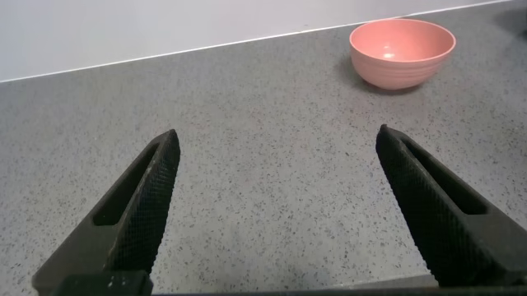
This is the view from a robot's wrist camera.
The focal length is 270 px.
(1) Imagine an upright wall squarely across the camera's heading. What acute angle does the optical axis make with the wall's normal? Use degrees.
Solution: 45°
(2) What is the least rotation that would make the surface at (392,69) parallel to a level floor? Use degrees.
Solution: 74°
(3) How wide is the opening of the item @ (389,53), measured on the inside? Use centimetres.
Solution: 13.5 cm
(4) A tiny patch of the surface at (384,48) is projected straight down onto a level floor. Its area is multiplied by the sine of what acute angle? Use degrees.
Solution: 35°
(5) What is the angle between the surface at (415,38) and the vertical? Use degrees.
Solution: 23°
